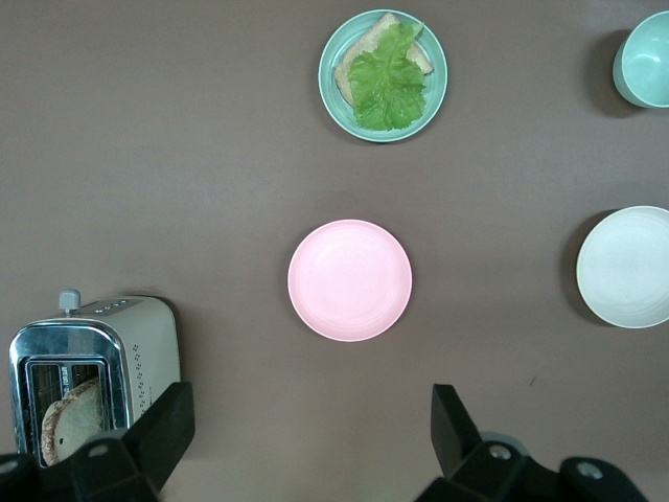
Q: Find the depth of the pink plate located at (348, 280). Round it. Write numbers in words.
A: Sixty-eight centimetres.
Q: how far the spot at pixel (338, 318) from the pink plate located at (348, 280)
Round it. Write numbers in words.
A: Seven centimetres.
Q: How far off is the spot at pixel (404, 229) from whoever took this picture? Round it. Write numbers in words.
A: Sixty-seven centimetres.
Q: How far does the spot at pixel (60, 241) lie from the point of view of this shot? Round it. Write numbers in words.
A: Sixty-eight centimetres.
Q: How far is the spot at pixel (643, 275) from me, looking through this camera? Round it. Write numbers in words.
A: Sixty-six centimetres.
